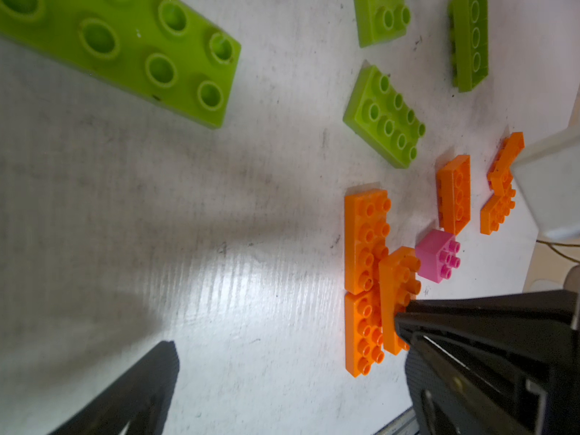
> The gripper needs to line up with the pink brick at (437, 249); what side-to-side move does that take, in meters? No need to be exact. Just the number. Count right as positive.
+0.12
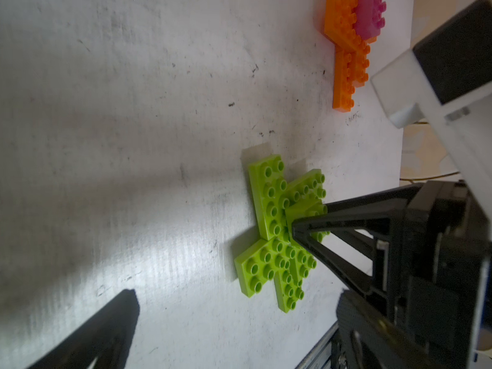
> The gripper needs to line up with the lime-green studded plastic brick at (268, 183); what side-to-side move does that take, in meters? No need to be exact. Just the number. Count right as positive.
+0.03
